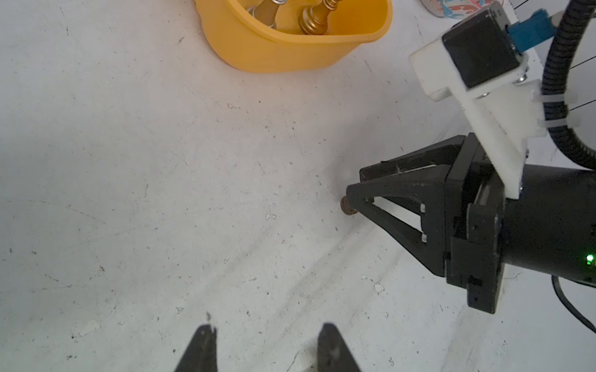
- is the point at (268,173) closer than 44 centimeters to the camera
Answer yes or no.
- Yes
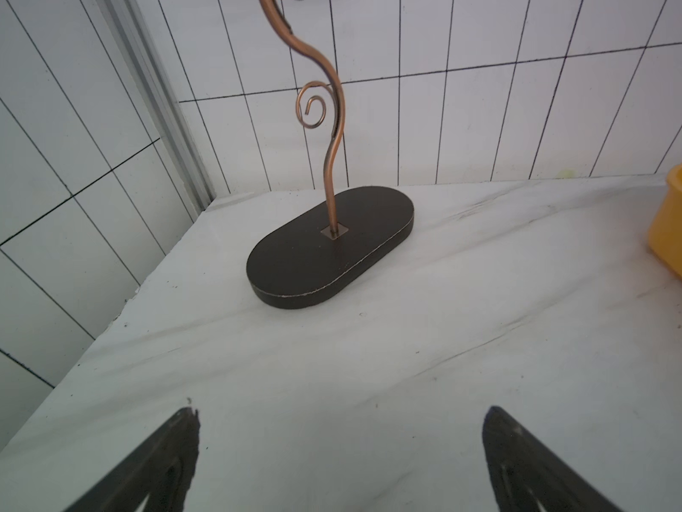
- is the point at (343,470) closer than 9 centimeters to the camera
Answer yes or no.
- No
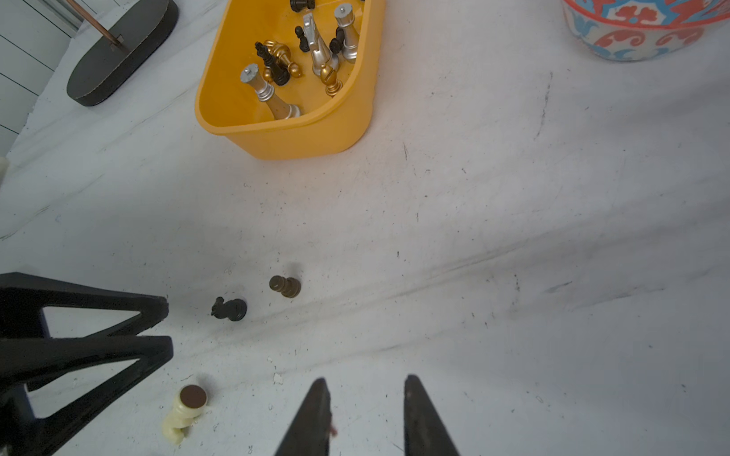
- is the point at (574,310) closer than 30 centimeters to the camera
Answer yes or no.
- Yes
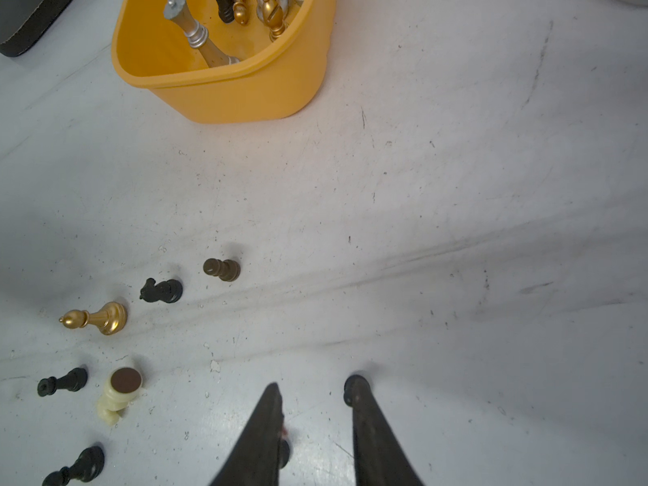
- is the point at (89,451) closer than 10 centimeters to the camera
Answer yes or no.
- No
